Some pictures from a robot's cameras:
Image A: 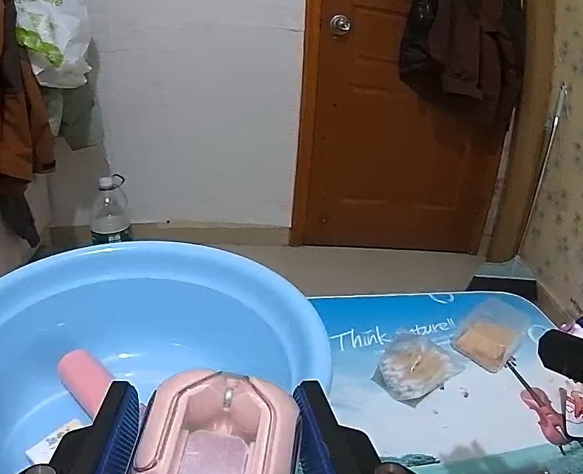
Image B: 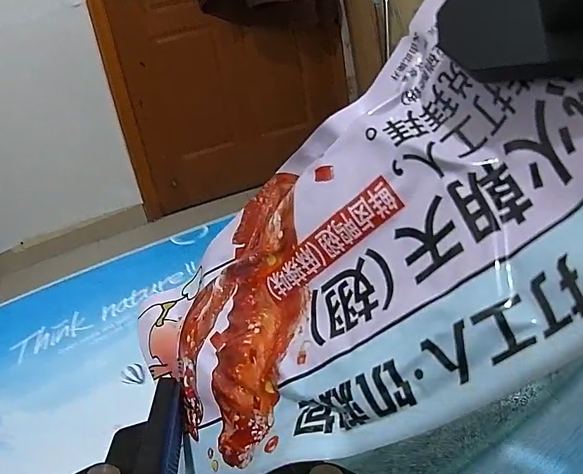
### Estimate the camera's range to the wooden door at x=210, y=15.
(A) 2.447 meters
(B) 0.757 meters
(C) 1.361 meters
(C)

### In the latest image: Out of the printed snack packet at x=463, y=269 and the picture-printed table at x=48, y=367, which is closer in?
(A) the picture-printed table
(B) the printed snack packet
(B)

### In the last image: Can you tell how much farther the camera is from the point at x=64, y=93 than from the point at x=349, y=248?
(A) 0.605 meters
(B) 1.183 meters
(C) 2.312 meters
(B)

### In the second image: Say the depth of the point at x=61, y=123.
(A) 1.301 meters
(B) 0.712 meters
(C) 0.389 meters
(A)

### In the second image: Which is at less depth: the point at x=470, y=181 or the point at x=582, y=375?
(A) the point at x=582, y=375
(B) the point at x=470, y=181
(B)

